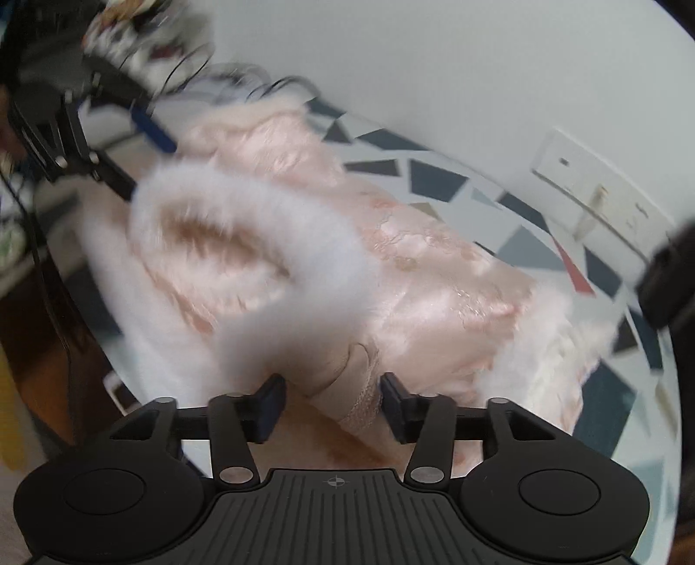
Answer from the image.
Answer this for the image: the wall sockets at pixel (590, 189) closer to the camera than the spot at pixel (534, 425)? No.
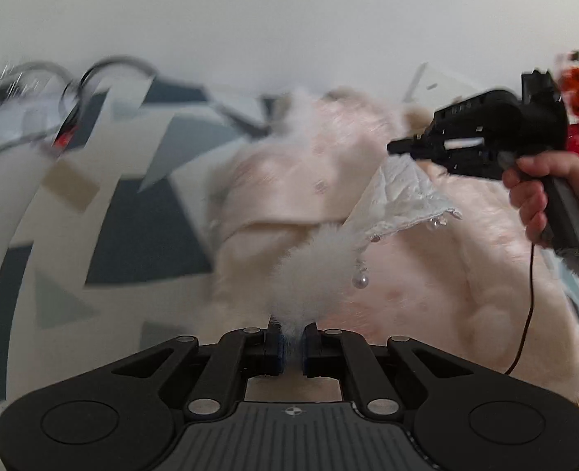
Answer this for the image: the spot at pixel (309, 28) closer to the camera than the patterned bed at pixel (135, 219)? No.
